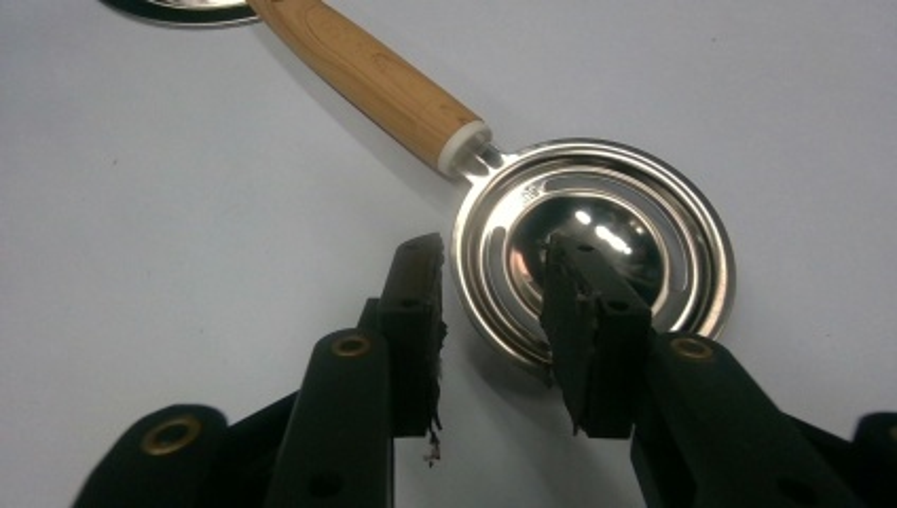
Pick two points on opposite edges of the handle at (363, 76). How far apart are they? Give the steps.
Actual size ≈ 2.0 cm
Endpoints: (347, 97), (386, 47)
Size in the image = sqrt((386 - 347)^2 + (97 - 47)^2) = 63 px
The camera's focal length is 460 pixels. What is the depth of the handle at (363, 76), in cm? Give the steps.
Distance from the camera = focal length * actual size / size in the image = 460 * 2.0 / 63 = 14.6 cm
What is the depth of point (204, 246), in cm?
14.3
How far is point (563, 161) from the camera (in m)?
0.137
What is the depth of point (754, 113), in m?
0.157
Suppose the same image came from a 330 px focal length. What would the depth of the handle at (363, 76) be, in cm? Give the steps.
Distance from the camera = focal length * actual size / size in the image = 330 * 2.0 / 63 = 10.5 cm
